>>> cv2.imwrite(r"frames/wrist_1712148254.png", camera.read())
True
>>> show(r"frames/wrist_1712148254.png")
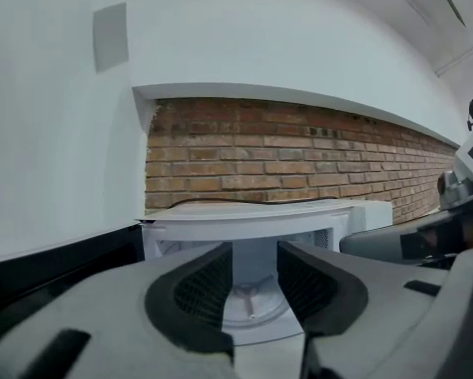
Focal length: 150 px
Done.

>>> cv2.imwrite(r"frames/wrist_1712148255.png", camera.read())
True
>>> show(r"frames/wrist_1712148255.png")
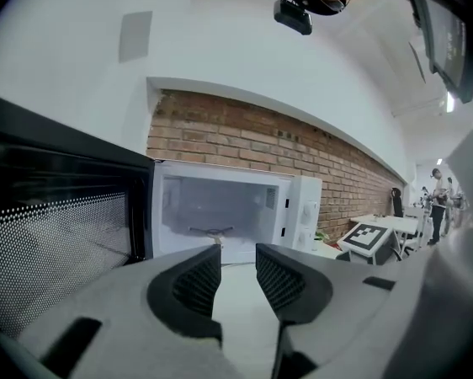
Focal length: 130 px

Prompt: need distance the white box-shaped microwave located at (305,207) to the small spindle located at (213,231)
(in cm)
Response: 31.5 cm.

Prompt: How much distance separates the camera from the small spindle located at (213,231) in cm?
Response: 44.7 cm.

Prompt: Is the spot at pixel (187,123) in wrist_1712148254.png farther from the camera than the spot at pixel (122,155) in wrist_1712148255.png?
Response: Yes.

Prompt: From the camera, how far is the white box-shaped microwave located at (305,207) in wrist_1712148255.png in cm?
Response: 29.7 cm.

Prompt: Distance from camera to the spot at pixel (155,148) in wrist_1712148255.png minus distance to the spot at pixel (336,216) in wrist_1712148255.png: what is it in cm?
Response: -36.4 cm.

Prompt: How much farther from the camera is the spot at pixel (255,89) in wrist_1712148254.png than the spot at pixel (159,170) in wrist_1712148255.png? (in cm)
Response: 23.6 cm.

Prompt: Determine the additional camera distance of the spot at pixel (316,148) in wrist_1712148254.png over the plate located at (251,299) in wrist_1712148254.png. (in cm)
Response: 29.5 cm.

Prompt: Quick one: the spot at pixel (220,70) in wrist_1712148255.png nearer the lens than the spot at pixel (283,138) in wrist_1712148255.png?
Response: Yes.

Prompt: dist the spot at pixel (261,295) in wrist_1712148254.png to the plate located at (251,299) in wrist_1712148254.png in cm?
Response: 2.7 cm.

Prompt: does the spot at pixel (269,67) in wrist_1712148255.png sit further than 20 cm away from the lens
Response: Yes.

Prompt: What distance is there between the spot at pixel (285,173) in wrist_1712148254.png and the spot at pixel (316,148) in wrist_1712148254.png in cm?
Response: 20.4 cm.

